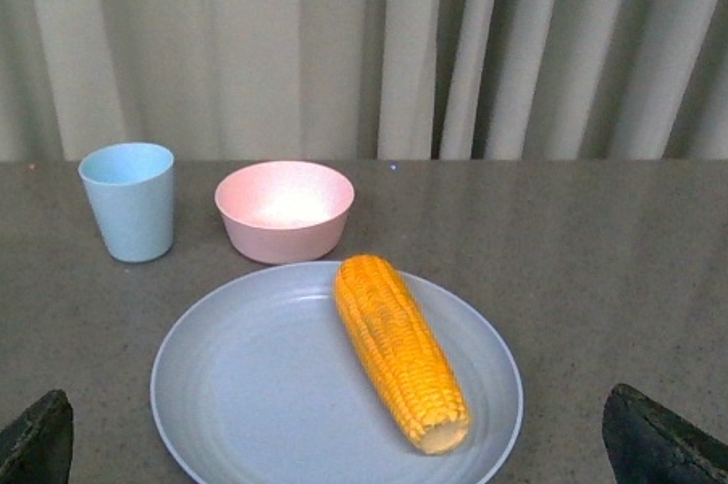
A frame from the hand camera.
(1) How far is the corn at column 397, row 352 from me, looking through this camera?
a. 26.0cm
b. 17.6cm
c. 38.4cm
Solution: c
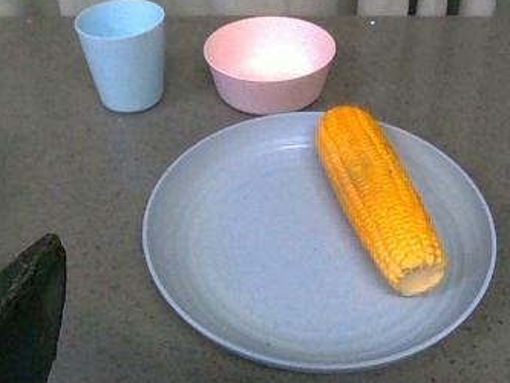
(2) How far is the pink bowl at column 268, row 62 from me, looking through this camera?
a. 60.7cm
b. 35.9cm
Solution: a
